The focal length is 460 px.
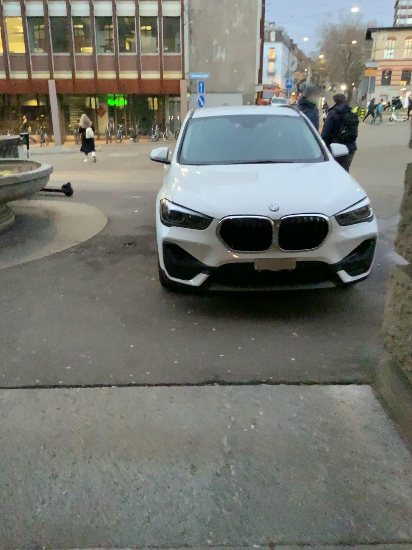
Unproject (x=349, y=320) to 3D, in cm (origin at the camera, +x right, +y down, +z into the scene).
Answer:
(109, 39, 346)

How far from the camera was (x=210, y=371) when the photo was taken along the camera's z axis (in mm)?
2760

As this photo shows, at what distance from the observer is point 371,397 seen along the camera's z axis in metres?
2.46

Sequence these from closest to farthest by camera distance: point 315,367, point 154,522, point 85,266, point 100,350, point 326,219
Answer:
point 154,522, point 315,367, point 100,350, point 326,219, point 85,266

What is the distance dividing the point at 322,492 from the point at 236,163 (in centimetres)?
314

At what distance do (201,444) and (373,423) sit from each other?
86cm

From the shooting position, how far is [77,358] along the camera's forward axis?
2896mm

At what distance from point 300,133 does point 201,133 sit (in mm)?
1026

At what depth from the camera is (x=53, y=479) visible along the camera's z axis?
1913 mm

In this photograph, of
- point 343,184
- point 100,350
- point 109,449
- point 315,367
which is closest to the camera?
point 109,449

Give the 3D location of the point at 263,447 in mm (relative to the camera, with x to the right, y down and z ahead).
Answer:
(271, 820, 2109)

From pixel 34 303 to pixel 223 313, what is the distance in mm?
1567

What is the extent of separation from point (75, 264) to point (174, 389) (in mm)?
2544

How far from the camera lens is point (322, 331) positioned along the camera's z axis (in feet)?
10.8

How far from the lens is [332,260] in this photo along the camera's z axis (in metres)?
3.38

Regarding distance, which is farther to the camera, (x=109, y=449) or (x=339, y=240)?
(x=339, y=240)

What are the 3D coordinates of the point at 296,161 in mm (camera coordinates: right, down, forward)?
(868, -1027, 4359)

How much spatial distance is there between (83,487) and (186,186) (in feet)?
7.98

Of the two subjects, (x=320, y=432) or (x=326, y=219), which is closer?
(x=320, y=432)

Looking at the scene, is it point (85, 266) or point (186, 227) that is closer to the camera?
point (186, 227)

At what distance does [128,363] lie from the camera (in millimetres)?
2854

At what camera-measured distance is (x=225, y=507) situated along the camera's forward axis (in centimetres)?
178

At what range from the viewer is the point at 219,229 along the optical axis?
3479mm
